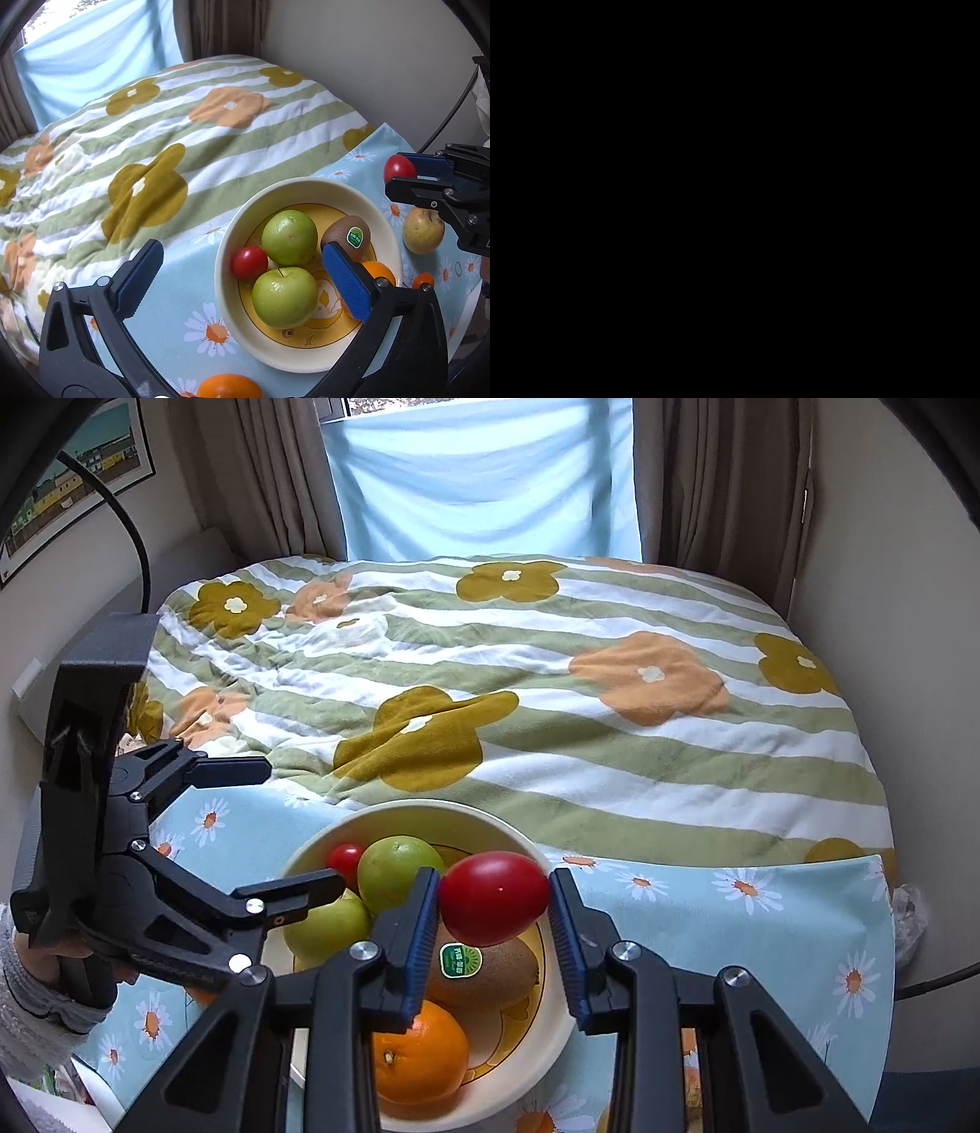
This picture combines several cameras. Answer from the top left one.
Question: The small red tomato @ (250, 263) vs the surface at (289, 121): is the first one nearer the camera? Write 1 for yes and 0 for no.
Answer: 1

Question: What's the distance to the cream bowl @ (306, 184) from the camera position? Report lengths in mm.
Answer: 196

Question: Estimate the distance from the camera to the stickered kiwi @ (347, 234). Report lengths in mm.
Answer: 153

Question: How far is the surface at (259, 288) from me, looking through this camera? Report lengths in mm.
Answer: 125

Question: Would you say the surface at (335, 275) is behind the surface at (208, 223), depth-wise, from the camera's view? Write 1 for yes and 0 for no.
Answer: 0

Question: How far are the small red tomato @ (250, 263) and the cream bowl @ (306, 184) from each other? Report lengths in mm.
Answer: 103

Question: From this vantage point, how far off is the surface at (209, 330)? Report lengths in mm.
Answer: 139

